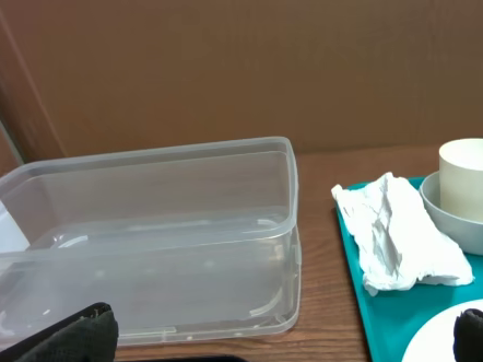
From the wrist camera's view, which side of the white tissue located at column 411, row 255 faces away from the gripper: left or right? right
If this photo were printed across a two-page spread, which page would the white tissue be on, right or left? right
